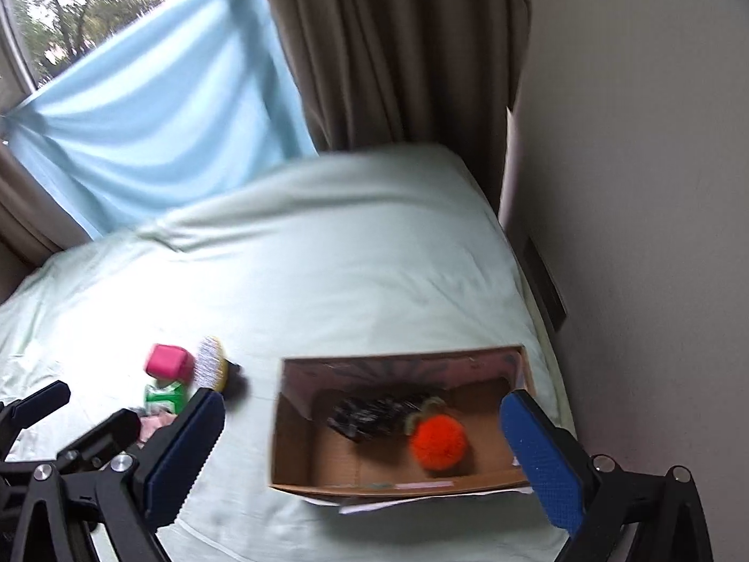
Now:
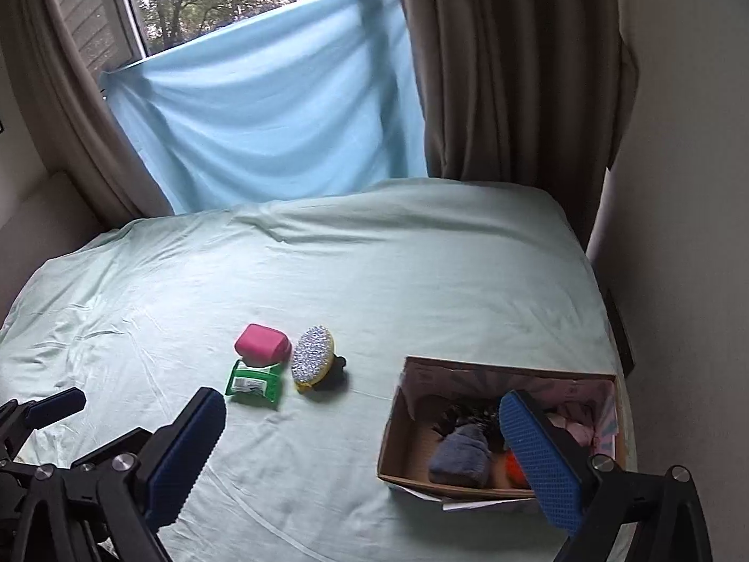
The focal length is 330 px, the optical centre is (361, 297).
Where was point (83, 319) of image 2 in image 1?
[24, 368]
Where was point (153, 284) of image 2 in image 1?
[76, 319]
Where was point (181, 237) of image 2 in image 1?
[94, 265]
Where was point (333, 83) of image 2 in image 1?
[211, 78]
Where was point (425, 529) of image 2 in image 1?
[342, 528]
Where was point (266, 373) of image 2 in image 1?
[171, 394]
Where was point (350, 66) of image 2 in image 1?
[224, 58]
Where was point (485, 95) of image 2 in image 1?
[360, 58]
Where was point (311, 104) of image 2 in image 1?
[193, 103]
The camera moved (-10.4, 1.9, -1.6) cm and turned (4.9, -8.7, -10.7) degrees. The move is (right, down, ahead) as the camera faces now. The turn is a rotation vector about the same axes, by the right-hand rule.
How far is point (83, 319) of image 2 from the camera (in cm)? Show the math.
Match in image 1: (24, 368)
Lens distortion: too large to triangulate
Estimated depth ≈ 70.7 cm
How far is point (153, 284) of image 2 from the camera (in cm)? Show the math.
Match in image 1: (76, 319)
Lens distortion: too large to triangulate
Estimated depth ≈ 74.2 cm
